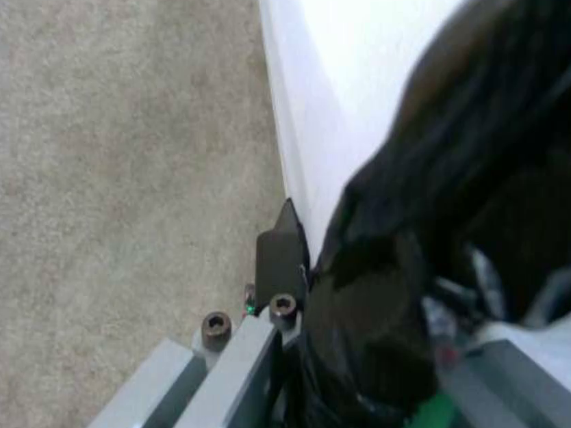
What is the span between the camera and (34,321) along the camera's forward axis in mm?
244

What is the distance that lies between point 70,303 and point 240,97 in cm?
21.3

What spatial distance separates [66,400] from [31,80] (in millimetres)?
191

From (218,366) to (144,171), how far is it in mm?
253

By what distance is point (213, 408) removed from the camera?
0.07m

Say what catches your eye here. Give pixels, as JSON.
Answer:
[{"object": "white wall", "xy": [333, 81]}, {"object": "black bag", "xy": [485, 184]}]

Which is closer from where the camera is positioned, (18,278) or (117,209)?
(18,278)

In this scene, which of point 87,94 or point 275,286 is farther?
point 87,94

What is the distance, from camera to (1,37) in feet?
0.75

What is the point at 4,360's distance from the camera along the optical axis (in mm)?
234

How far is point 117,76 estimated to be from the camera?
0.28 metres

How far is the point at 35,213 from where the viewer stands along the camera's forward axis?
24.3 centimetres

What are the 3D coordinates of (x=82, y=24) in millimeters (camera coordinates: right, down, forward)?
(-162, -114, 261)

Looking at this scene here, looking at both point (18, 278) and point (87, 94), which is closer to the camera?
point (18, 278)

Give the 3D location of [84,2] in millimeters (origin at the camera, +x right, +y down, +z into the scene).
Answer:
(-162, -128, 263)

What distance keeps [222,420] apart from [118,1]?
30.3 cm

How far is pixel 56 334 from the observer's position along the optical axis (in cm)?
25.3

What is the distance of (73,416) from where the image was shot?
266mm
